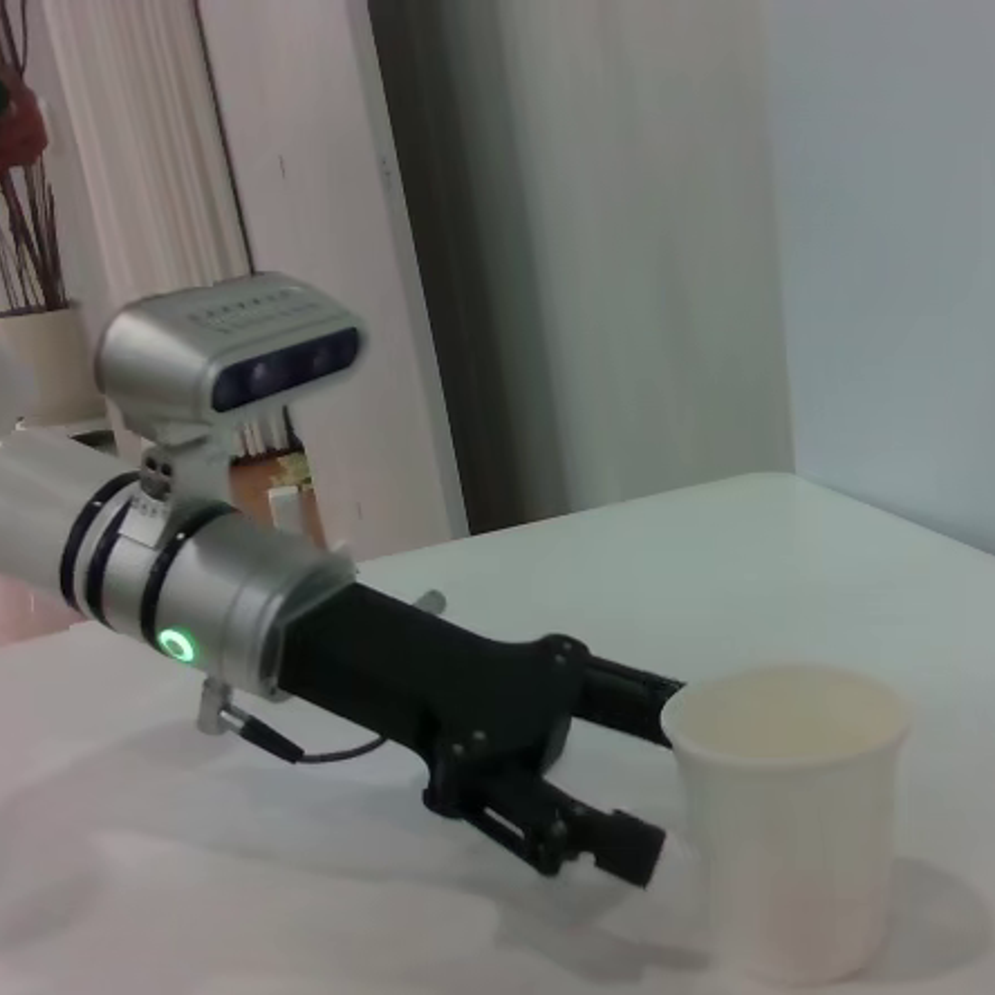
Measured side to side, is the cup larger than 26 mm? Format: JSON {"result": true}
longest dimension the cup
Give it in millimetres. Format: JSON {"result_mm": 101}
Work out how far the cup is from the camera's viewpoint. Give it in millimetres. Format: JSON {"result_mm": 411}
